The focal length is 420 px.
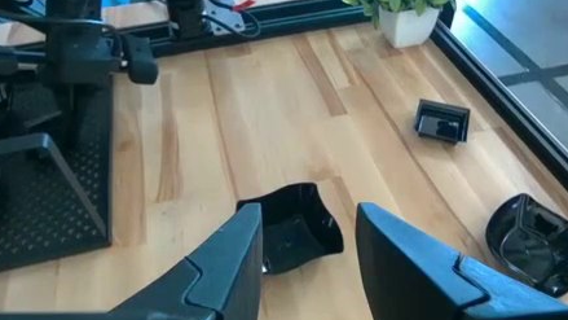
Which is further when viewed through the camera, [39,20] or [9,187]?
[9,187]

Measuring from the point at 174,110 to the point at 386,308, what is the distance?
1.686 ft

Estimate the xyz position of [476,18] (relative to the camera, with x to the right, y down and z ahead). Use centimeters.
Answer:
(103.6, -76.0, 225.6)

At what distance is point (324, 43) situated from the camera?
659 mm

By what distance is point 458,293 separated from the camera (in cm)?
6.3

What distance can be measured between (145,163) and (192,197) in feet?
0.266

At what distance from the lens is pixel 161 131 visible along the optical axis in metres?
0.536

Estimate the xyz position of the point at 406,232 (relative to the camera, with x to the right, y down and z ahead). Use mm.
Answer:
(25, 15, 86)

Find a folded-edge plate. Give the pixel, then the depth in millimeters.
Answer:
(294, 224), 434 millimeters

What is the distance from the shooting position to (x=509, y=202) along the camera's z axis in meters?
0.418

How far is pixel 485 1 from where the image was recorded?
2.380 meters

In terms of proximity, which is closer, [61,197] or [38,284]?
[38,284]

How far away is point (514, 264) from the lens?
1.293 ft

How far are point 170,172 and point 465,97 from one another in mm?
395

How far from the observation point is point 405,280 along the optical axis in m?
0.076

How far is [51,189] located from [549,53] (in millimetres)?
2261

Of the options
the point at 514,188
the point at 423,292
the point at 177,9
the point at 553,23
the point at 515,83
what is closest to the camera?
the point at 423,292

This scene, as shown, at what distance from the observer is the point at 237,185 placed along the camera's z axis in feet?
1.557
